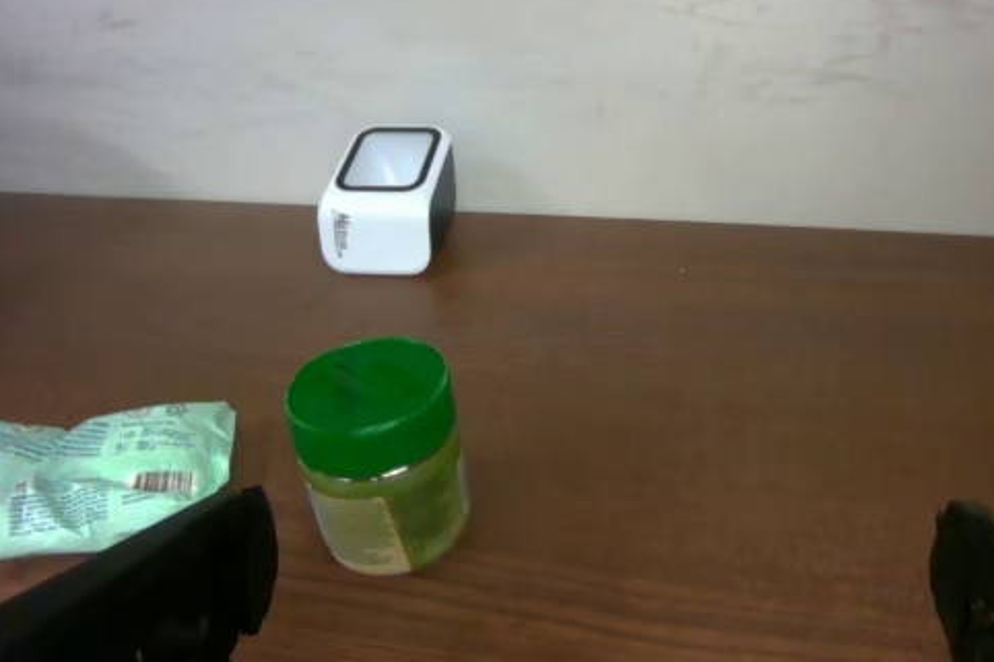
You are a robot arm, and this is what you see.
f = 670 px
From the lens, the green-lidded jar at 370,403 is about 260 millimetres away.
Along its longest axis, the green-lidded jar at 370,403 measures 100 millimetres.
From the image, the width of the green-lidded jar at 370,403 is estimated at 60 millimetres.
